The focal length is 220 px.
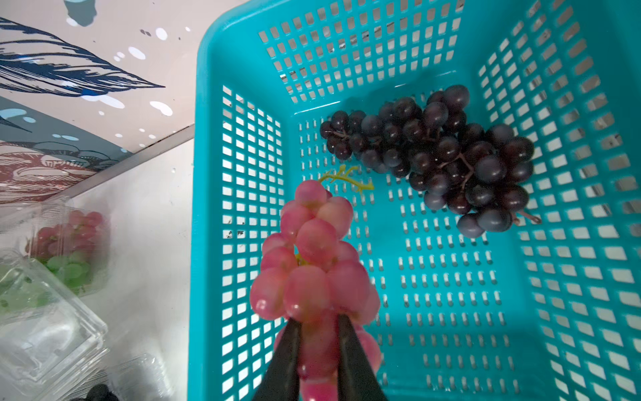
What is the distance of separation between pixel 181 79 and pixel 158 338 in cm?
30.6

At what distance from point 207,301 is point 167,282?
0.622ft

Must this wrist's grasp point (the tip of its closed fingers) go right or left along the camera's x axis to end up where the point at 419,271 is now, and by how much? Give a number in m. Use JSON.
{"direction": "right", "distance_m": 0.092}

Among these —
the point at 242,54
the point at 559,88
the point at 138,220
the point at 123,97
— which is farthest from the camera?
the point at 138,220

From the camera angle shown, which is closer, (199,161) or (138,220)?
(199,161)

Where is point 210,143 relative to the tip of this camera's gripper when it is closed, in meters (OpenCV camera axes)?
(-0.083, -0.090, 0.076)

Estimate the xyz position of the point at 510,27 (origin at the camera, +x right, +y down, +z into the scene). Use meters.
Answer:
(0.145, -0.120, 0.169)

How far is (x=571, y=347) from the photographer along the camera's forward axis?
0.491 feet

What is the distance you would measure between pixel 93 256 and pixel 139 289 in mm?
97

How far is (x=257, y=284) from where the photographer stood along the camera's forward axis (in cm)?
9.3

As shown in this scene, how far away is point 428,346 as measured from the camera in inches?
7.69

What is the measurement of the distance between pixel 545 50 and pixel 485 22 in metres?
0.058

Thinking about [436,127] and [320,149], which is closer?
[436,127]

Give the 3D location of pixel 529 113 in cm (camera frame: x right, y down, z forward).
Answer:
(15.4, -5.8, 16.4)

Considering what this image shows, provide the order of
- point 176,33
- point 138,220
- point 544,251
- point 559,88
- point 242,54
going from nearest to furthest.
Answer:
point 559,88 → point 544,251 → point 242,54 → point 176,33 → point 138,220

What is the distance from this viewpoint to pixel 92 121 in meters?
0.310

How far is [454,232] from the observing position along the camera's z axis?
0.204m

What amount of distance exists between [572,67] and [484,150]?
5.9 centimetres

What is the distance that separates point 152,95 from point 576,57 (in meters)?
0.409

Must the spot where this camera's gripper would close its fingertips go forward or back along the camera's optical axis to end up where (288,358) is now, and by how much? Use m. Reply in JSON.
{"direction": "back", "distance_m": 0.029}

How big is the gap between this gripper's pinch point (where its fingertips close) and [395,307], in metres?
0.140

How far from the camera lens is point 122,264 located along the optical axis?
0.317 m

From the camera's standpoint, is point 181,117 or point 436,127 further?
point 181,117

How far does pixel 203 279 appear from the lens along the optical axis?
0.151 metres

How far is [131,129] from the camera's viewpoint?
335 millimetres

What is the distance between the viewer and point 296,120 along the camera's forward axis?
0.262 meters

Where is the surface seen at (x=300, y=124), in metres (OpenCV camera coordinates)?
(-0.020, -0.080, 0.262)
